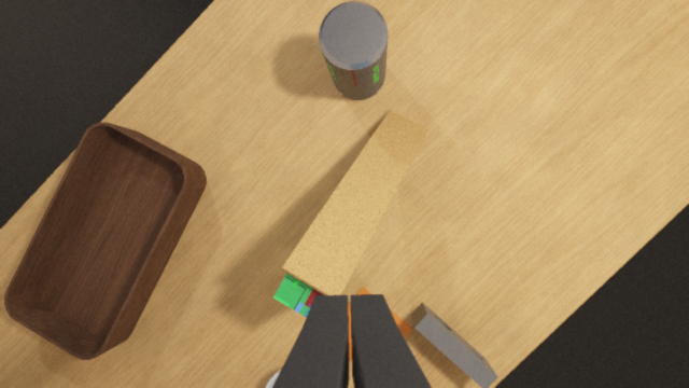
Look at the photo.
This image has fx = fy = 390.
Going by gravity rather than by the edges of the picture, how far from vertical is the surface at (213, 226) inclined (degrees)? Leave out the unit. 90
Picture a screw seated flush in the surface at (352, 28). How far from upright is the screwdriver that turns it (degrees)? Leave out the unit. 0
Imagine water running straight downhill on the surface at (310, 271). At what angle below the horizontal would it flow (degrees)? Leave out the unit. 40
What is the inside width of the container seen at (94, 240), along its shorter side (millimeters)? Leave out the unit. 135
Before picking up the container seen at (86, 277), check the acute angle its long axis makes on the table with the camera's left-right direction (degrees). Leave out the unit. 62
